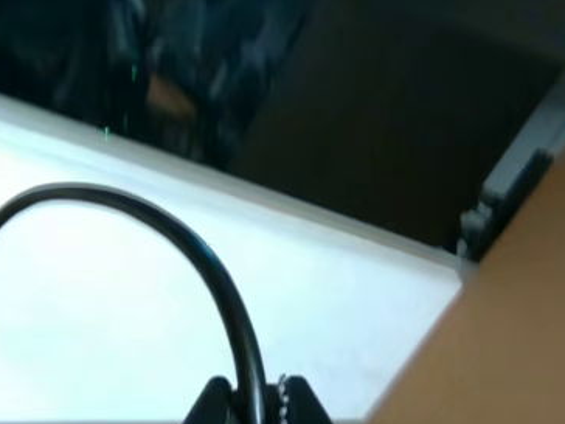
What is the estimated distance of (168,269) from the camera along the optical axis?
0.59 meters

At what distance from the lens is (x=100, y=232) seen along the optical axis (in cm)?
52.1

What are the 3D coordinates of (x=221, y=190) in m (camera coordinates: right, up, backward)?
(-0.074, 0.026, -0.606)

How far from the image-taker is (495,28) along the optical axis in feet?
2.79

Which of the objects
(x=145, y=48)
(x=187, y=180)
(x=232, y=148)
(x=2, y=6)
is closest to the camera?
(x=187, y=180)

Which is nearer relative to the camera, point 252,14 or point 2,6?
point 2,6

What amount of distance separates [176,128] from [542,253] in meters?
0.67

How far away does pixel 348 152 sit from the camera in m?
0.89

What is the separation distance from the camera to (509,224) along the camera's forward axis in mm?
912

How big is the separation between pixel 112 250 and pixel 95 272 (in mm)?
31

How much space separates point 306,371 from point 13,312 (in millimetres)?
471

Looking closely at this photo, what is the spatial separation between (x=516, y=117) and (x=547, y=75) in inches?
3.21

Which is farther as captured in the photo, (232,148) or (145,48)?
(232,148)

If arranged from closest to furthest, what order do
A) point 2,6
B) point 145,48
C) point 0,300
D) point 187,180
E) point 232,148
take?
point 0,300 < point 187,180 < point 2,6 < point 145,48 < point 232,148

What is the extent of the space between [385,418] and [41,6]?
3.130 feet

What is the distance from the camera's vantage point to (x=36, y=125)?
0.48 meters

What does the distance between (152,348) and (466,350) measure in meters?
0.58

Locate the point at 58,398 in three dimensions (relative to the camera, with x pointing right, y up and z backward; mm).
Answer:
(-272, -226, -591)

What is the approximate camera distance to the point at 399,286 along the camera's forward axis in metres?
0.85

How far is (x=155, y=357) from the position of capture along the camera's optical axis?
638mm

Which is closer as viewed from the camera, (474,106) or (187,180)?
(187,180)

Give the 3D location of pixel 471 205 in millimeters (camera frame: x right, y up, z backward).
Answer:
(343, 11, -937)

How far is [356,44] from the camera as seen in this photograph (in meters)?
0.85
